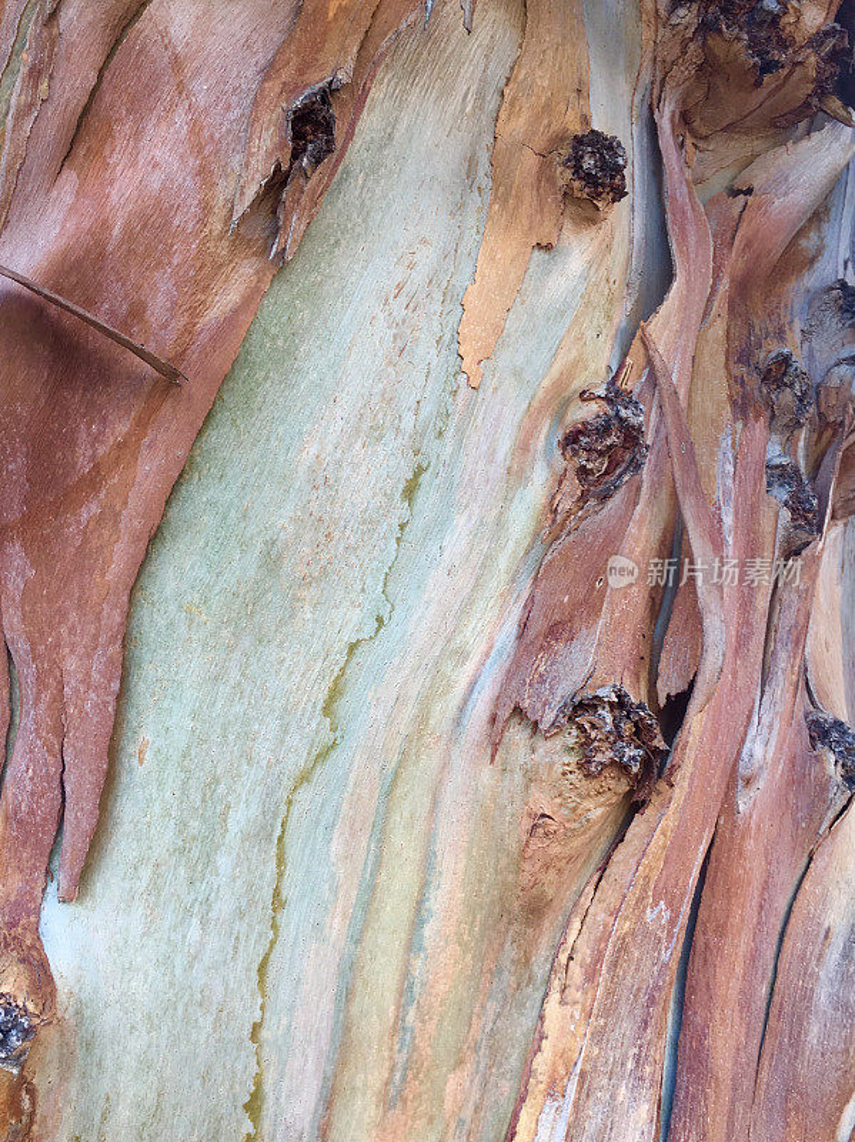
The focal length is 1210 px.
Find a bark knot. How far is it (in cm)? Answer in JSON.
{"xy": [615, 735], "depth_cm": 41.8}
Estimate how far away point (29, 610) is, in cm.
39.8
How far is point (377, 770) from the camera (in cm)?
41.1
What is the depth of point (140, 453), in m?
0.407
